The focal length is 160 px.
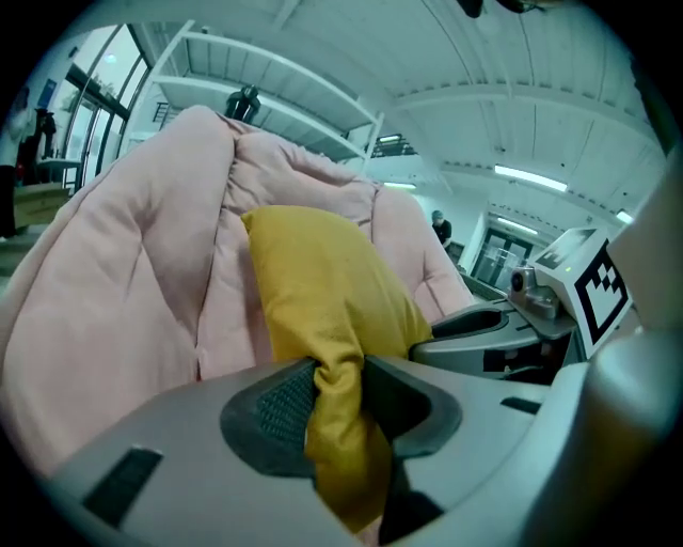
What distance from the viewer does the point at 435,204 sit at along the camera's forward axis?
411.6 cm

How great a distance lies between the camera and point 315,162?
0.998 ft

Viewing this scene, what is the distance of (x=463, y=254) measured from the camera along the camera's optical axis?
3709 mm

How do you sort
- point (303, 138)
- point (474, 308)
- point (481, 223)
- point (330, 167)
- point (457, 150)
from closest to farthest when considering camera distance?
point (474, 308) → point (330, 167) → point (303, 138) → point (457, 150) → point (481, 223)

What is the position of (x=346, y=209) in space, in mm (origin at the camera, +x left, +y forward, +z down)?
(-10, 355, -148)

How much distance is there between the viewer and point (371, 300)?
11.3cm

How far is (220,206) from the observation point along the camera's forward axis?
0.733 feet

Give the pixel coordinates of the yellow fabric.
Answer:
[336,411]

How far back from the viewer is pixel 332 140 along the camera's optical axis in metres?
1.24

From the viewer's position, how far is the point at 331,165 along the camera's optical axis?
33.3 cm

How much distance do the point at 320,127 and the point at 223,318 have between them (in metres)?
1.58

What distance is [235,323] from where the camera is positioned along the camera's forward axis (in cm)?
21.1

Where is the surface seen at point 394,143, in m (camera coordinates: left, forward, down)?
(-1.447, 3.632, -3.627)

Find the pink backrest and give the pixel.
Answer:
(161, 247)

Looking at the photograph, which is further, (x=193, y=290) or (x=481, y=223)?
(x=481, y=223)

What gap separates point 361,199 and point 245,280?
1.038 ft

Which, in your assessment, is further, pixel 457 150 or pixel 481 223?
pixel 481 223

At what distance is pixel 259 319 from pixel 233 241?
0.445 ft

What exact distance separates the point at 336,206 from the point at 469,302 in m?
0.35
